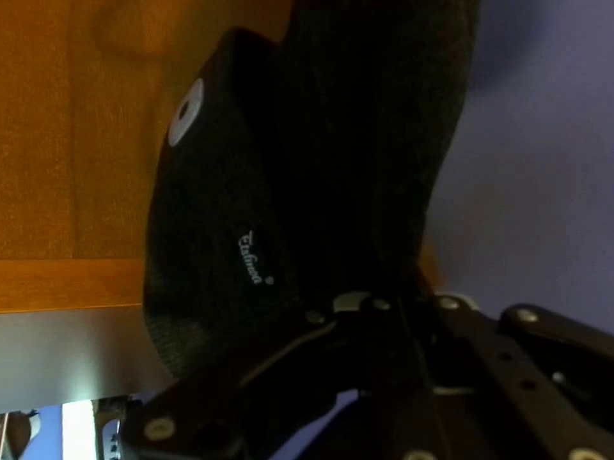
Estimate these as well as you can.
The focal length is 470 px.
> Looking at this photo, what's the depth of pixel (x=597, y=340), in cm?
Close to 11.0 centimetres.
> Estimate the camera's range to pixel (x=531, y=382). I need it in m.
0.090 metres, roughly.
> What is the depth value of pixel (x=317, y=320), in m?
Approximately 0.119 metres.
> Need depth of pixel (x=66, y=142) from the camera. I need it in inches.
Estimated at 12.8 inches.
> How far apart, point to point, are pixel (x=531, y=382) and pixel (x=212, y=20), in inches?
~16.3 inches
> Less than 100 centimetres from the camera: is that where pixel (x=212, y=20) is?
Yes
